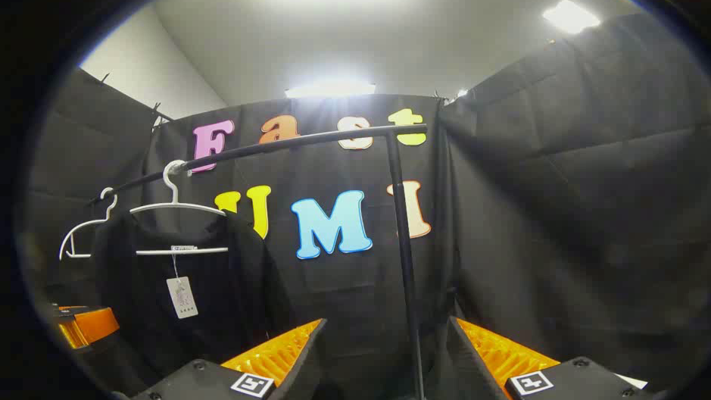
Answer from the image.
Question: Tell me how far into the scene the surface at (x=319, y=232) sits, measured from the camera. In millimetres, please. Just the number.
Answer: 1028

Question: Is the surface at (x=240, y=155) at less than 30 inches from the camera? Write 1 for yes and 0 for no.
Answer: 1

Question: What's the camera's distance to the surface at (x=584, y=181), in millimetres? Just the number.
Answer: 444

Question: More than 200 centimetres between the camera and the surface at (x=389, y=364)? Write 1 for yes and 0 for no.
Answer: 0

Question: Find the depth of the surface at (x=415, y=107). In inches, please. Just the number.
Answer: 52.1

